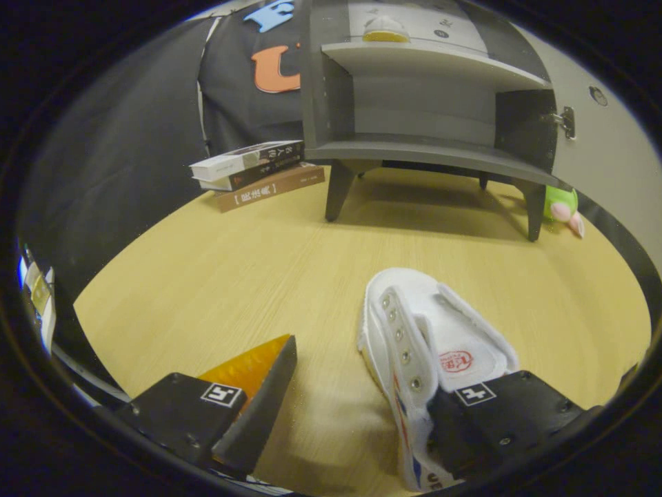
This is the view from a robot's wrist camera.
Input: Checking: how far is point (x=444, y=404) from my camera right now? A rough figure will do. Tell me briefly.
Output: Point (x=444, y=404) sits about 6 centimeters away.
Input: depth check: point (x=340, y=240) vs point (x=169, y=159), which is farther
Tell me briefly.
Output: My answer is point (x=169, y=159).
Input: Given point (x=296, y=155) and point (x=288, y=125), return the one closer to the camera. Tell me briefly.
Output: Closer: point (x=296, y=155)
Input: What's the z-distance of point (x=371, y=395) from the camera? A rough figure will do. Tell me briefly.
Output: Roughly 12 centimeters from the viewpoint.
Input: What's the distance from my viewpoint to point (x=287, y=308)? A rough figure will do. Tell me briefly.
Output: It's about 20 centimeters away.
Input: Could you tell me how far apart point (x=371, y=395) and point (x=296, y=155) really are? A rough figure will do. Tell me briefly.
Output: Around 54 centimeters.
